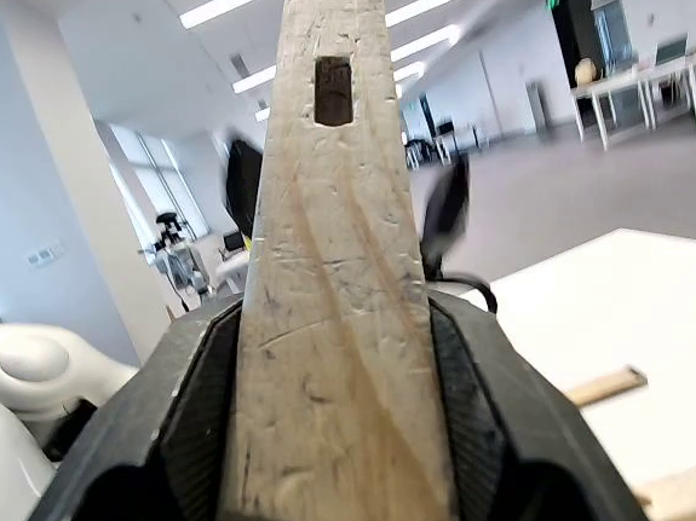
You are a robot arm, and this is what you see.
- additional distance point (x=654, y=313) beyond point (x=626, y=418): 12.2 centimeters
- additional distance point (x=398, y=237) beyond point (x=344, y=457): 2.0 centimeters
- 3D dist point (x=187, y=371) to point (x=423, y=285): 4.9 centimeters
